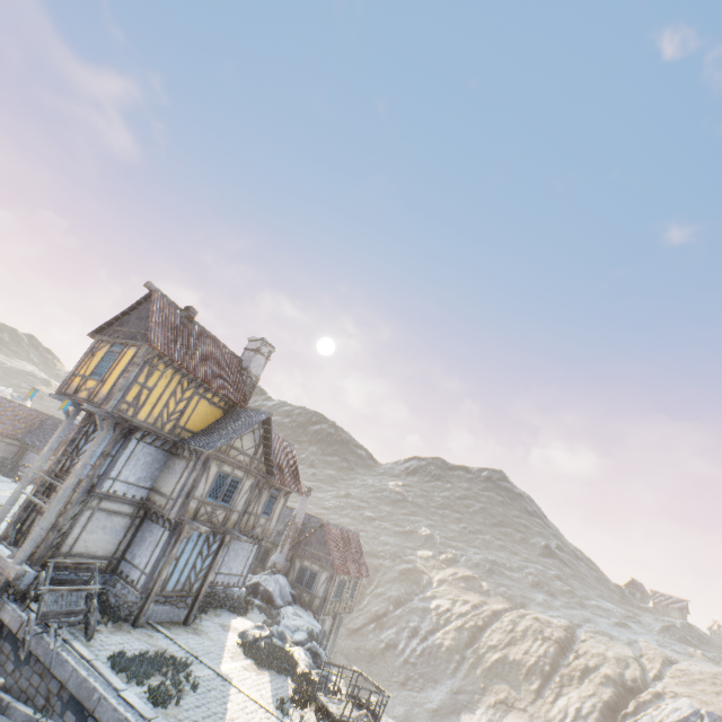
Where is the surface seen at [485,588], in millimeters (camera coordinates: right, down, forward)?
(22057, 40221, 63875)

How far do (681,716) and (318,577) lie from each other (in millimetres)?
29800

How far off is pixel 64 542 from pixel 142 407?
5656 mm

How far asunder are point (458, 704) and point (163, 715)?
42.0 meters

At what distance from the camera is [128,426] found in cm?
1566

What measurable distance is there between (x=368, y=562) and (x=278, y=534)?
129ft

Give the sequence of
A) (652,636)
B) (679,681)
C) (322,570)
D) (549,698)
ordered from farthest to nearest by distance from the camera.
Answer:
(652,636) > (679,681) > (549,698) > (322,570)

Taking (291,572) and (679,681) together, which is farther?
(679,681)

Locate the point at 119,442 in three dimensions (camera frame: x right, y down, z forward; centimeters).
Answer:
(-1058, 358, 1578)

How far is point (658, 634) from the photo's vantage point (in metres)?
63.4

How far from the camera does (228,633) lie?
17.1m

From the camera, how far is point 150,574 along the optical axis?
15117 mm

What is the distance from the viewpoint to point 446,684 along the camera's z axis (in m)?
40.8

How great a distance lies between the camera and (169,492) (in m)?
16.4

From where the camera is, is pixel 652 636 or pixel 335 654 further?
pixel 652 636

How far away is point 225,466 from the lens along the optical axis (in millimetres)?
17656

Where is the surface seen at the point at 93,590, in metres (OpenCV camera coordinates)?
(-9.11, 7.81, 12.28)

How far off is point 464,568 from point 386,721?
66.4 m

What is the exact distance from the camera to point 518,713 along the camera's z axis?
3747cm

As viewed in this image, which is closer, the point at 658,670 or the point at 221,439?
the point at 221,439

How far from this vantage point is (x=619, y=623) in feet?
208

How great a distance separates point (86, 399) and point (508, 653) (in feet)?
183

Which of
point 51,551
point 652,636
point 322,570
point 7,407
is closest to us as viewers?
point 51,551
